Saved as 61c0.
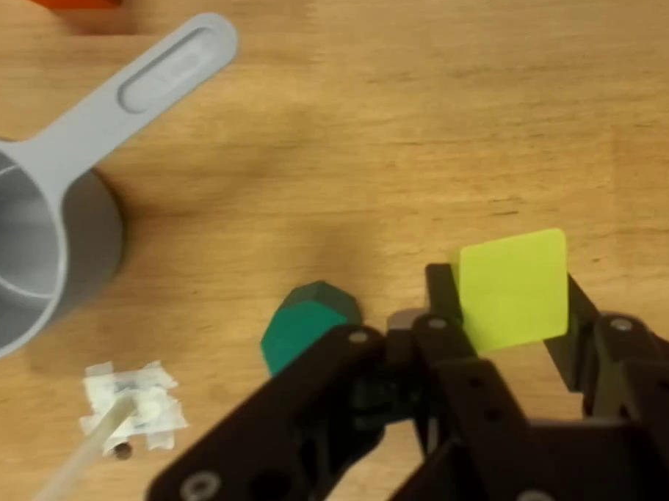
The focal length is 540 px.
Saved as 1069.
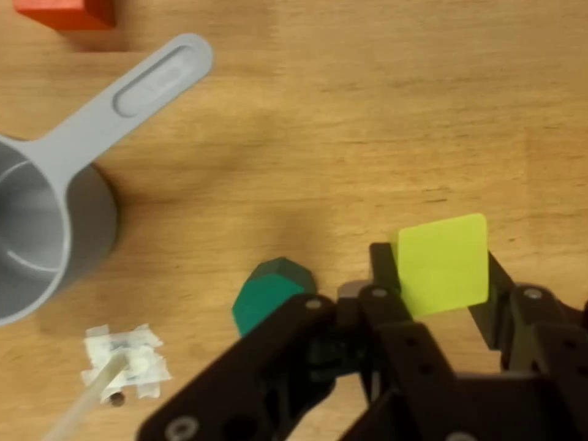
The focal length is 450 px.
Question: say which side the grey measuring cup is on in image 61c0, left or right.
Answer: Left

